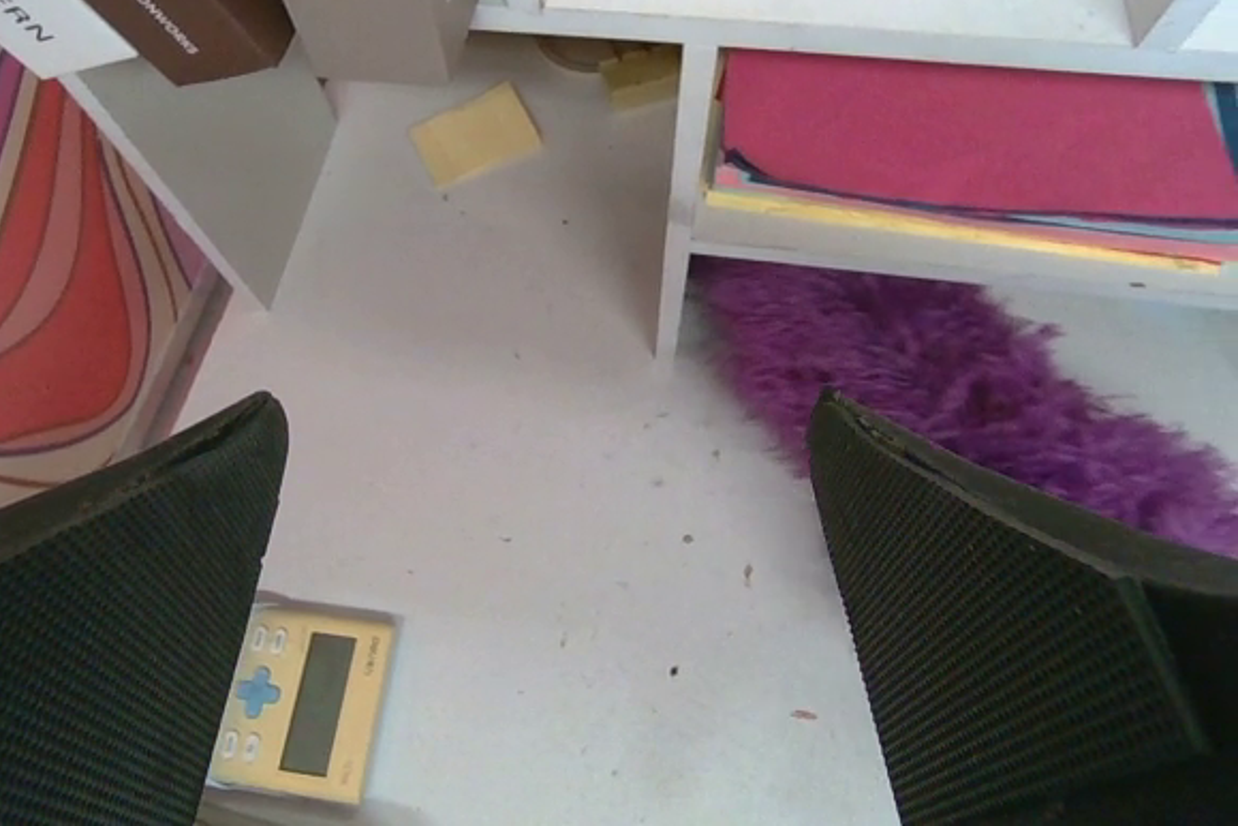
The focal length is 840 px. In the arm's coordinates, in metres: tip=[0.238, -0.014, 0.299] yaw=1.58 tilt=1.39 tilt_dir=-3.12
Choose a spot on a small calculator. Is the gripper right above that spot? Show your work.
Small calculator: pixel (304, 702)
Going straight down, the gripper lands at: (591, 648)
Error right in the picture ~ -0.133 m
Error up in the picture ~ -0.025 m
Picture right, in the arm's axes = (cos(yaw), sin(yaw)) = (cos(1.58), sin(1.58)) = (-0.009, 1.000)
Picture up, in the arm's axes = (-sin(yaw), cos(yaw)) = (-1.000, -0.009)
Move = error right * picture right + error up * picture up = -0.133 * (-0.009, 1.000) + (-0.025) * (-1.000, -0.009) = (0.026, -0.133) m
Goal = tip + move = (0.238, -0.014) + (0.026, -0.133) = (0.264, -0.147) m
Distance to move = sqrt(0.026**2 + (-0.133)**2) = 0.136 m
Lined up (within 0.02 m)? 0.136 >= 0.02, so no
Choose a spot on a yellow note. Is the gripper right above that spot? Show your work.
Yellow note: pixel (490, 131)
Going straight down, the gripper lands at: (591, 648)
Error right in the picture ~ -0.058 m
Error up in the picture ~ 0.316 m
Picture right, in the arm's axes = (cos(yaw), sin(yaw)) = (cos(1.58), sin(1.58)) = (-0.009, 1.000)
Picture up, in the arm's axes = (-sin(yaw), cos(yaw)) = (-1.000, -0.009)
Move = error right * picture right + error up * picture up = -0.058 * (-0.009, 1.000) + 0.316 * (-1.000, -0.009) = (-0.315, -0.061) m
Goal = tip + move = (0.238, -0.014) + (-0.315, -0.061) = (-0.077, -0.075) m
Distance to move = sqrt((-0.315)**2 + (-0.061)**2) = 0.321 m
Lined up (within 0.02 m)? 0.321 >= 0.02, so no
